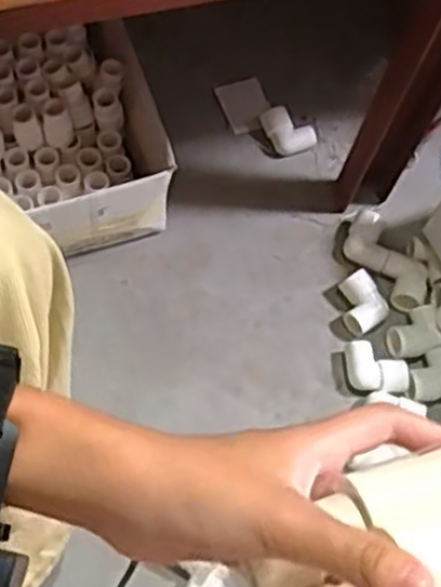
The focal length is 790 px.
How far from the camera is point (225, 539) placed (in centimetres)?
30.0

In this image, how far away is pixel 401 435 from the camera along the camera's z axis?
352 mm

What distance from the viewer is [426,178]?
935 mm

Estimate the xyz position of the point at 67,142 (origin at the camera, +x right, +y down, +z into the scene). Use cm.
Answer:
(-16.5, -16.3, 83.2)

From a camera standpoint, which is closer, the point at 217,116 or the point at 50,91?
the point at 50,91

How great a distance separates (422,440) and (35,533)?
0.343 m

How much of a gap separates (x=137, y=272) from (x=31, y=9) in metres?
0.359

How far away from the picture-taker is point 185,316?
825 mm

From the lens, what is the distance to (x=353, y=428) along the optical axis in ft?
1.132

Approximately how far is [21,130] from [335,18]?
0.376m

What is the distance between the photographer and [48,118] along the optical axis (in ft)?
2.624

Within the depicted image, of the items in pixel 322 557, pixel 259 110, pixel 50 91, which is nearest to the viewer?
pixel 322 557

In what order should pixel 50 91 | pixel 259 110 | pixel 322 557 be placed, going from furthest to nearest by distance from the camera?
pixel 259 110
pixel 50 91
pixel 322 557

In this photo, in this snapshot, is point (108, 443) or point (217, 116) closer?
point (108, 443)

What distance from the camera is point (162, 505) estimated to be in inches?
11.88

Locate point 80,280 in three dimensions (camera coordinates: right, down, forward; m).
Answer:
(-0.146, -0.014, 0.819)

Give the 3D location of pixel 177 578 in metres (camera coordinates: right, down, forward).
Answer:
(-0.040, 0.249, 0.725)

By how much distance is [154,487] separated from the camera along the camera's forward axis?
0.302 meters

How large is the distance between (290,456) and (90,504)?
81mm

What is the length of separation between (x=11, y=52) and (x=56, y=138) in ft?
0.367

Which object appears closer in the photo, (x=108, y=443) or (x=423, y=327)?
(x=108, y=443)

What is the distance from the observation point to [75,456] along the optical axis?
0.303 meters

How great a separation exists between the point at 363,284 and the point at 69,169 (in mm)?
327
